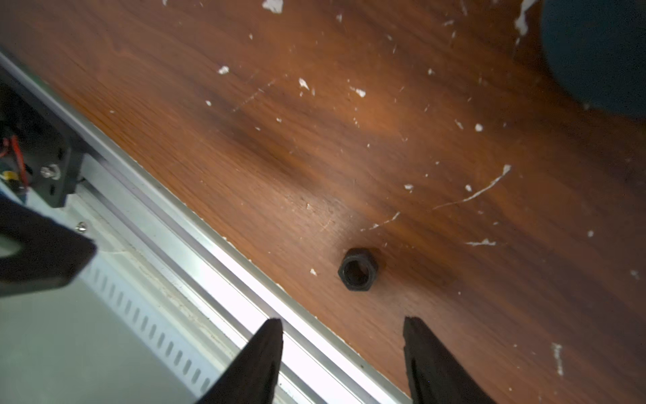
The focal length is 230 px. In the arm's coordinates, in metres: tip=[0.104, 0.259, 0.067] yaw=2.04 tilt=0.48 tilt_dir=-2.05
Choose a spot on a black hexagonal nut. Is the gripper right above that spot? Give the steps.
Black hexagonal nut: pixel (357, 270)
Where the gripper would land: (362, 292)
Error right in the picture: about -0.004 m
Error up in the picture: about 0.010 m
Picture right, in the arm's axes = (cos(yaw), sin(yaw)) = (cos(2.04), sin(2.04)) = (-0.452, 0.892)
Picture up, in the arm's axes = (-sin(yaw), cos(yaw)) = (-0.892, -0.452)
Move = error right * picture right + error up * picture up = -0.004 * (-0.452, 0.892) + 0.010 * (-0.892, -0.452) = (-0.007, -0.008) m
Target = tip + move = (0.104, 0.259) + (-0.007, -0.008) = (0.097, 0.251) m
Length of the move = sqrt((-0.007)^2 + (-0.008)^2) = 0.011 m
Lined up (within 0.02 m)? 0.011 < 0.02, so yes
